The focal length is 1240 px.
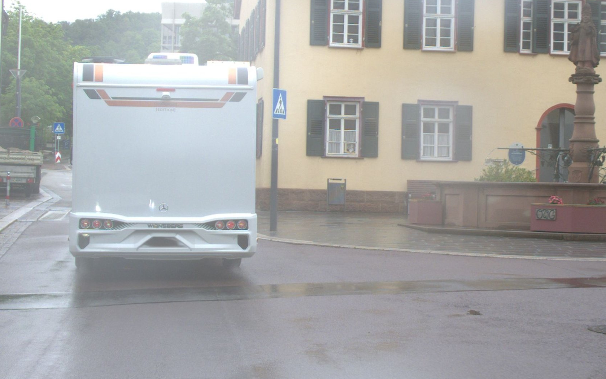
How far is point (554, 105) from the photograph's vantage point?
115ft

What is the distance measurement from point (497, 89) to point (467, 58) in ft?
3.98

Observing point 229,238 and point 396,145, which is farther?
point 396,145

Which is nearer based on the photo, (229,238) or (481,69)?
(229,238)

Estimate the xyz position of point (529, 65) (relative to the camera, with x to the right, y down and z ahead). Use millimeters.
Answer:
(6375, -3475, 34861)

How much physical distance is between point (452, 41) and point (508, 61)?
169 cm

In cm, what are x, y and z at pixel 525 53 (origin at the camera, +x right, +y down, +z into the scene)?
(626, -380, 3483)

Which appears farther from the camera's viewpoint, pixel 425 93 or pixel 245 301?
pixel 425 93

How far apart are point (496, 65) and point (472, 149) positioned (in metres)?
2.45

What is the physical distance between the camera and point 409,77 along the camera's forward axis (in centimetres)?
3447

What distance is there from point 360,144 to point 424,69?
2.77 m

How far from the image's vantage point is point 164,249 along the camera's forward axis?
47.3 feet

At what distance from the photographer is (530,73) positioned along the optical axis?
3486 centimetres

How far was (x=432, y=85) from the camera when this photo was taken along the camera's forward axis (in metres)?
34.6

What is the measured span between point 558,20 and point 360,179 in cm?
721

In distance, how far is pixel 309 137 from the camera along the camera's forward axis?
34135 mm

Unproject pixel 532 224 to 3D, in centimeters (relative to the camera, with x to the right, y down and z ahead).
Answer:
(445, 68, 2406)

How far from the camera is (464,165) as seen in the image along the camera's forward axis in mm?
34608

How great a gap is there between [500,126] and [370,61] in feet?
13.4

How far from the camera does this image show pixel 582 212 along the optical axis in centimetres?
2279

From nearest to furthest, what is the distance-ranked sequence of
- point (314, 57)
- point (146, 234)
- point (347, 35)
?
point (146, 234)
point (314, 57)
point (347, 35)

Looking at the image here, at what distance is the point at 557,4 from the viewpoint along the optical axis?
34852 millimetres

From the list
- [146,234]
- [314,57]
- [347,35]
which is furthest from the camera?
[347,35]
